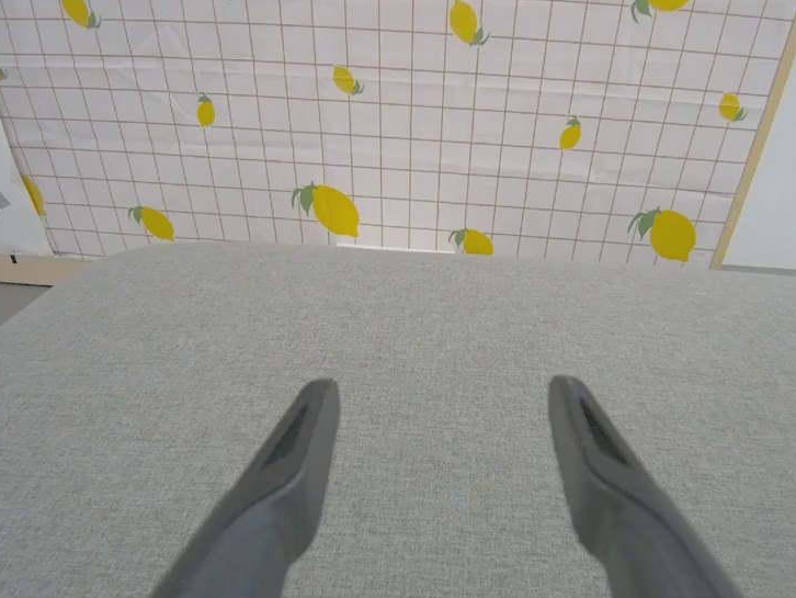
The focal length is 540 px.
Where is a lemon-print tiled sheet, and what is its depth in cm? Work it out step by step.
Position in the image: (455, 116)
Opposite edges: (3, 123), (760, 123)
Apparent span = 760 - 3 = 757 px
Actual span ≈ 126.1 cm
Distance = focal length × actual span / apparent span = 540 × 126.1 / 757 = 90.0 cm
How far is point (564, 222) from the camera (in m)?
0.943
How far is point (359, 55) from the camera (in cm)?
81.6
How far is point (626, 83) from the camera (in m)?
0.808
